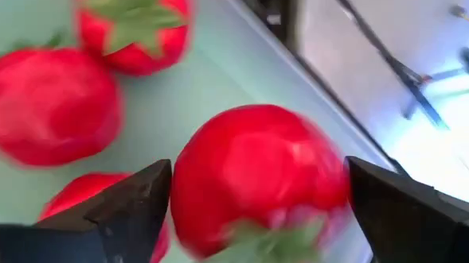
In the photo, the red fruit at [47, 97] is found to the left of the gripper.
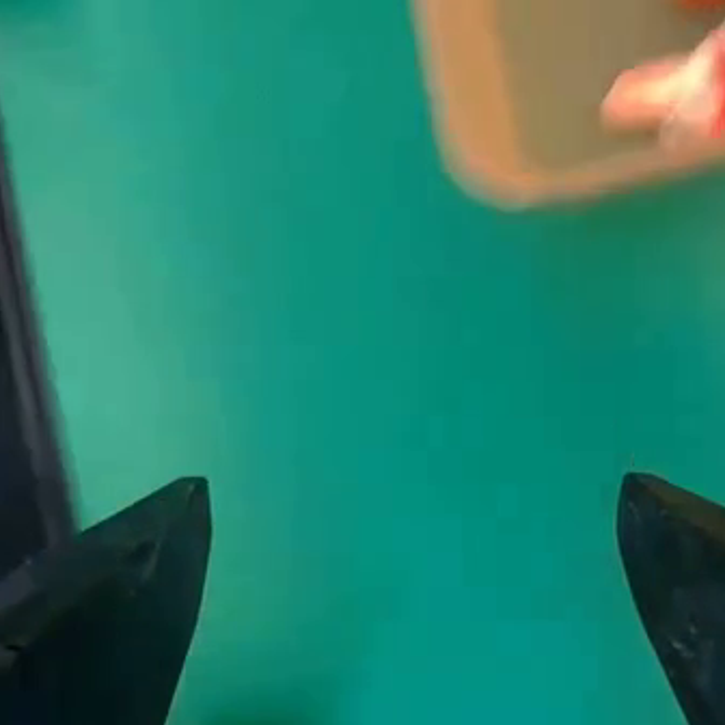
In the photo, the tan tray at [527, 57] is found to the right of the gripper.
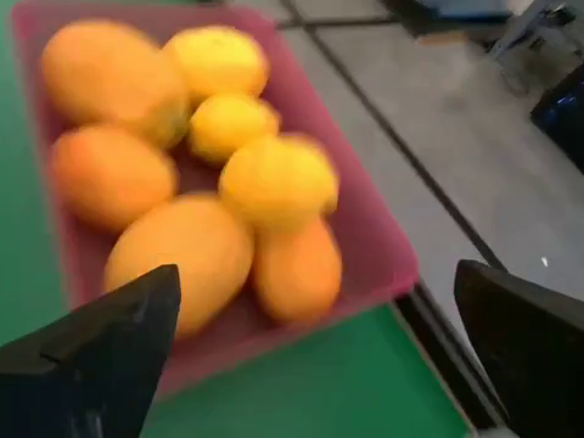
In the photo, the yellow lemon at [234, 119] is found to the left of the gripper.
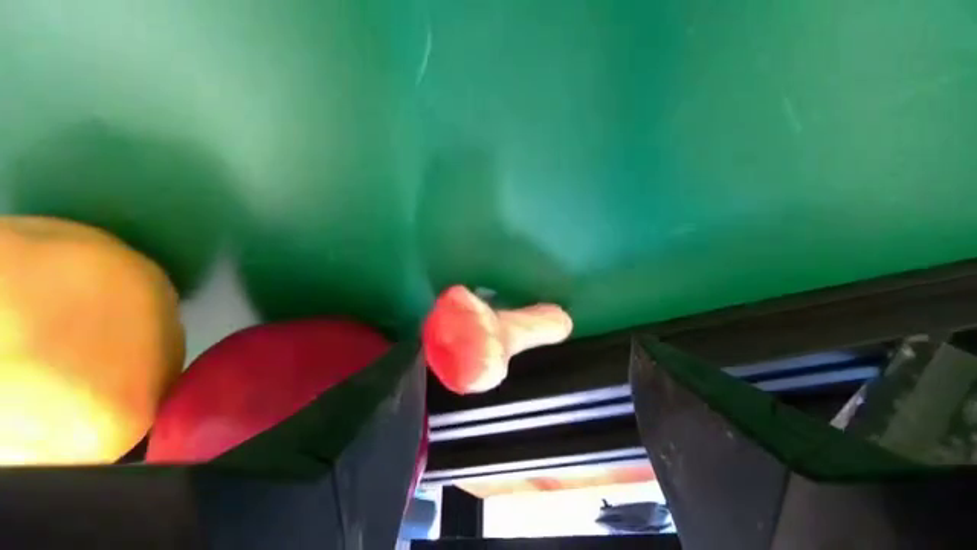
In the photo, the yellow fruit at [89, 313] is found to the left of the gripper.
